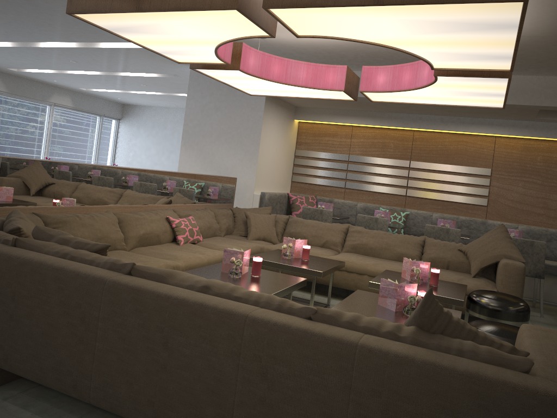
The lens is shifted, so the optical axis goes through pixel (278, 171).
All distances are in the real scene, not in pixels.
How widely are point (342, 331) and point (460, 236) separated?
4.02 metres

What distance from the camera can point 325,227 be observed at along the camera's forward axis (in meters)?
5.12

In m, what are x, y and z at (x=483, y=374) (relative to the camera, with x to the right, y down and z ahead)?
(0.58, 0.57, 1.35)

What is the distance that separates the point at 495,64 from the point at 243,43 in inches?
74.5

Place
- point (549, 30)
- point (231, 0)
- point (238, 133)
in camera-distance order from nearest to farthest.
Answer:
point (231, 0), point (549, 30), point (238, 133)

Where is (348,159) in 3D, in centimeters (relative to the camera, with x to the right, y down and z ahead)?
(105, -18, 725)

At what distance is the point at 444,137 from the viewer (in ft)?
22.1

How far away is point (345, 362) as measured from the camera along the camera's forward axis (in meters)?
1.48

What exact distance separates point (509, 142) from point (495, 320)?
3741 millimetres

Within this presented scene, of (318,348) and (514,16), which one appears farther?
(514,16)

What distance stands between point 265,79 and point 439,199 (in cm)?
369

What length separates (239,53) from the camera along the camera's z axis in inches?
151

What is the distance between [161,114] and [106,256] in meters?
10.9

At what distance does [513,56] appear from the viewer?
2.60m

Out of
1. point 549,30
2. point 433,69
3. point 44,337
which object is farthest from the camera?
point 549,30

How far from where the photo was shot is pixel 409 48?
272 cm

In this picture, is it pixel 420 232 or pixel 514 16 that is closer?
pixel 514 16

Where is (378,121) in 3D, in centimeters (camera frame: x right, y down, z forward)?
(144, -72, 691)

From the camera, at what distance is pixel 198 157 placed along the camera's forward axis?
6.79 m

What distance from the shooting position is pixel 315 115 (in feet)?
23.9

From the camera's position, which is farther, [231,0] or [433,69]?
[433,69]

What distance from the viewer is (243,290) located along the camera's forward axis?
6.10ft

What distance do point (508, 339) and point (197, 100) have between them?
5319 mm
